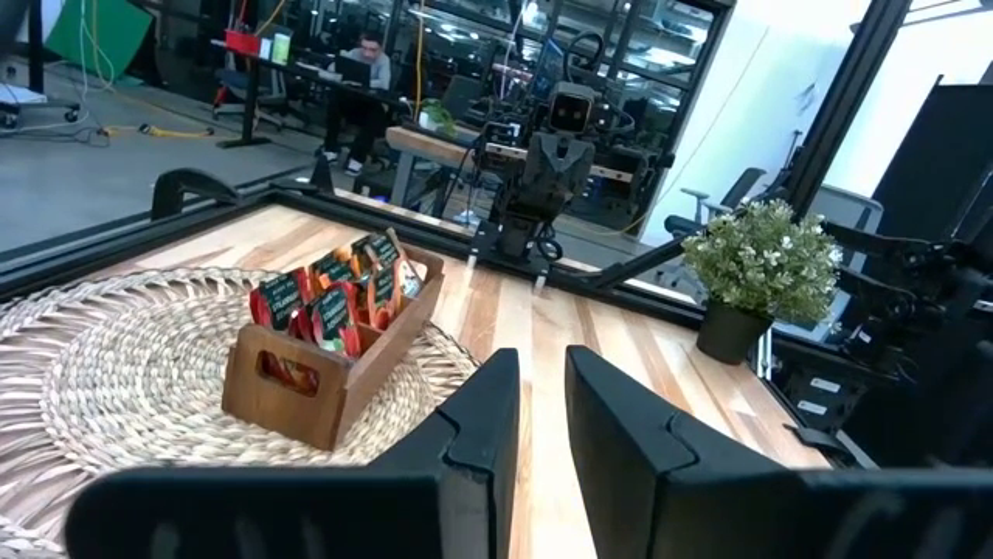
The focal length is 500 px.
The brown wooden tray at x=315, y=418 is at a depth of 0.326 meters.
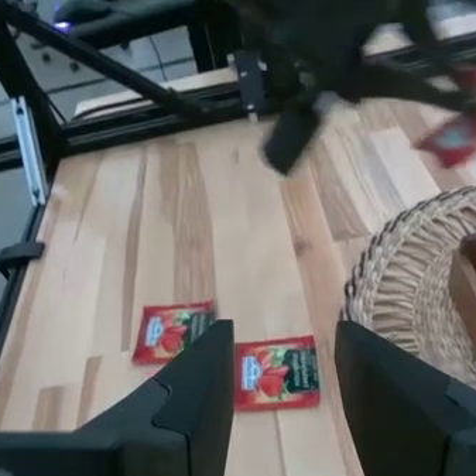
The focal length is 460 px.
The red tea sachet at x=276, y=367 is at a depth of 0.398 meters.
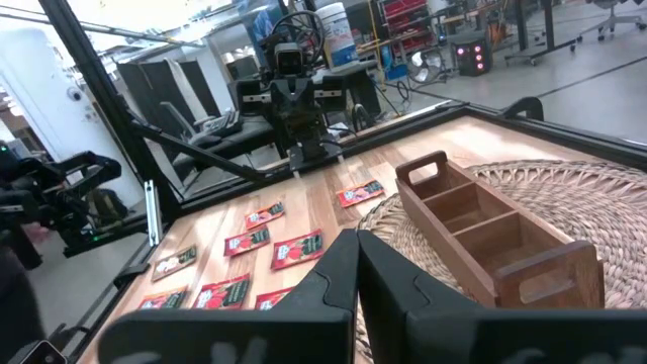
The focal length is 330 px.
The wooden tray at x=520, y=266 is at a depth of 0.223 meters.
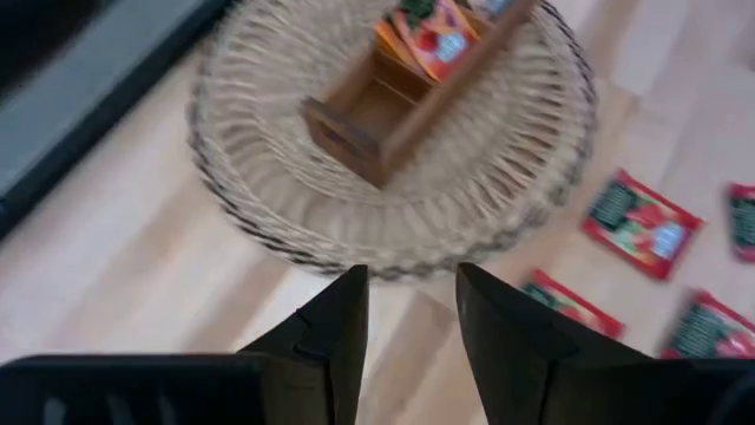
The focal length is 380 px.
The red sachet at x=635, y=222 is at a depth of 0.305 meters.
